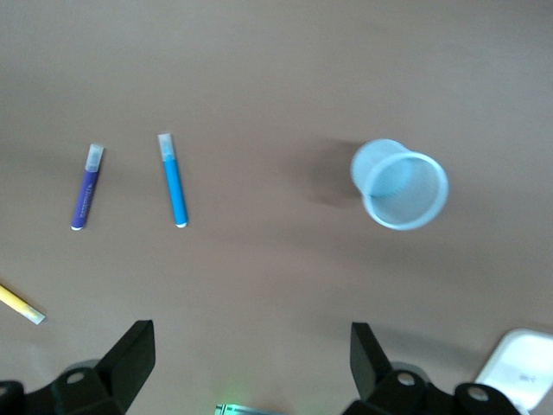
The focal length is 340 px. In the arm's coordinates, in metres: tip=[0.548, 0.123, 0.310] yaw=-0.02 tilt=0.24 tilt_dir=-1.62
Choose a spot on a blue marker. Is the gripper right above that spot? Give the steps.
Blue marker: at (166, 144)
Where the gripper would land: (269, 172)
Offset right in the picture ≈ -0.135 m
Offset up in the picture ≈ 0.040 m
Picture right, in the arm's axes = (cos(yaw), sin(yaw)) = (cos(-0.02), sin(-0.02)) = (1.000, -0.020)
Picture up, in the arm's axes = (-sin(yaw), cos(yaw)) = (0.020, 1.000)
Move = offset right × picture right + offset up × picture up = -0.135 × (1.000, -0.020) + 0.040 × (0.020, 1.000) = (-0.134, 0.043) m
Target = tip + move = (0.548, 0.123) + (-0.134, 0.043) = (0.414, 0.166) m
Distance to move = √((-0.134)² + 0.043²) = 0.141 m
Lined up (within 0.02 m)? 0.141 ≥ 0.02, so no
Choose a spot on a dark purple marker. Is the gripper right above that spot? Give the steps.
Dark purple marker: at (95, 153)
Where the gripper would land: (269, 172)
Offset right in the picture ≈ -0.230 m
Offset up in the picture ≈ 0.031 m
Picture right, in the arm's axes = (cos(yaw), sin(yaw)) = (cos(-0.02), sin(-0.02)) = (1.000, -0.020)
Picture up, in the arm's axes = (-sin(yaw), cos(yaw)) = (0.020, 1.000)
Move = offset right × picture right + offset up × picture up = -0.230 × (1.000, -0.020) + 0.031 × (0.020, 1.000) = (-0.229, 0.036) m
Target = tip + move = (0.548, 0.123) + (-0.229, 0.036) = (0.319, 0.159) m
Distance to move = √((-0.229)² + 0.036²) = 0.232 m
Lined up (within 0.02 m)? 0.232 ≥ 0.02, so no
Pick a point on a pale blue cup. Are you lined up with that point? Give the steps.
Pale blue cup: at (402, 183)
Where the gripper would land: (269, 172)
Offset right in the picture ≈ 0.181 m
Offset up in the picture ≈ -0.014 m
Picture right, in the arm's axes = (cos(yaw), sin(yaw)) = (cos(-0.02), sin(-0.02)) = (1.000, -0.020)
Picture up, in the arm's axes = (-sin(yaw), cos(yaw)) = (0.020, 1.000)
Move = offset right × picture right + offset up × picture up = 0.181 × (1.000, -0.020) + (-0.014) × (0.020, 1.000) = (0.181, -0.018) m
Target = tip + move = (0.548, 0.123) + (0.181, -0.018) = (0.729, 0.105) m
Distance to move = √(0.181² + (-0.018)²) = 0.182 m
Lined up (within 0.02 m)? 0.182 ≥ 0.02, so no
